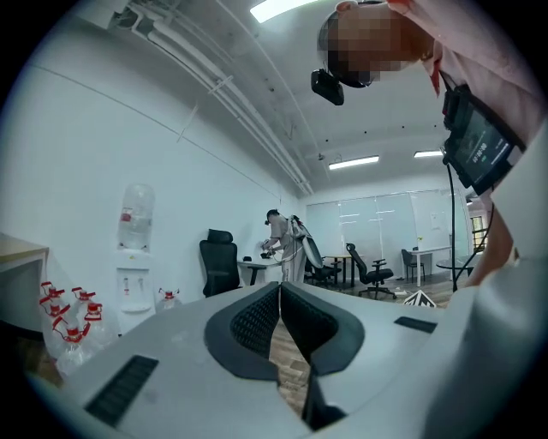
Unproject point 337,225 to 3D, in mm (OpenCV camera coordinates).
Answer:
(1809, 193, 3688)

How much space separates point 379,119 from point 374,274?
3354 millimetres

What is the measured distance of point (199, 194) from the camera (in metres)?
1.353

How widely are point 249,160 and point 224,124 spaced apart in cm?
76.1

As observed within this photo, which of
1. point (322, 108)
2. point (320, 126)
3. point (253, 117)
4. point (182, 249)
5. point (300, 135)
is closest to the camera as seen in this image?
point (182, 249)

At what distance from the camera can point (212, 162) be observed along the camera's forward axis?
60.37 inches

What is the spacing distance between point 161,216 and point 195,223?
0.372 metres

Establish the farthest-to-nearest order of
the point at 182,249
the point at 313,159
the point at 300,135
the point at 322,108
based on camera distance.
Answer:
the point at 313,159 → the point at 300,135 → the point at 322,108 → the point at 182,249

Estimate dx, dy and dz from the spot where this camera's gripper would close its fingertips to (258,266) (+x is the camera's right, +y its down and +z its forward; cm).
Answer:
(-23.3, 49.1, 130.5)

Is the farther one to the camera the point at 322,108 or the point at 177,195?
the point at 322,108

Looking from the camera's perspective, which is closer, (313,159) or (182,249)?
(182,249)

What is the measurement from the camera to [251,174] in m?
2.264

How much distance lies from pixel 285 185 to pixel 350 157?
2.159 meters

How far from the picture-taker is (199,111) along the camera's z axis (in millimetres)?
1304

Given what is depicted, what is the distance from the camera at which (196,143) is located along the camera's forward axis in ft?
4.287

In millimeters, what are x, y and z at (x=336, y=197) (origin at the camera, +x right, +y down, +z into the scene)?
(1840, -667, 3851)

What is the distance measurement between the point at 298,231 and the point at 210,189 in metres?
1.250

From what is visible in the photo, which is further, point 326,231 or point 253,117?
point 326,231

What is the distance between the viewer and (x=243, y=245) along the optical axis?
1914 millimetres

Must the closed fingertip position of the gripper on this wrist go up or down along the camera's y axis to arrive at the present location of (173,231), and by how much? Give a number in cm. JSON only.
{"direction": "down", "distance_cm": 6.7}

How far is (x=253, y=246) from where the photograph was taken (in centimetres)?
210.4

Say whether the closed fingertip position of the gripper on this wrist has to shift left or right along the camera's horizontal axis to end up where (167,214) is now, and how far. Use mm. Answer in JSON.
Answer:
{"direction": "left", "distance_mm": 1065}

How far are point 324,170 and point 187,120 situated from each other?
401.1 cm

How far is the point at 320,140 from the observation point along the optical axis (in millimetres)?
3052

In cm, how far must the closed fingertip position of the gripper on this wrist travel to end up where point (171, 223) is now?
139.7

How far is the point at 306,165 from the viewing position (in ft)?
11.546

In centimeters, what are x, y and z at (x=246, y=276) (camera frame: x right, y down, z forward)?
(-48.2, 88.1, 183.7)
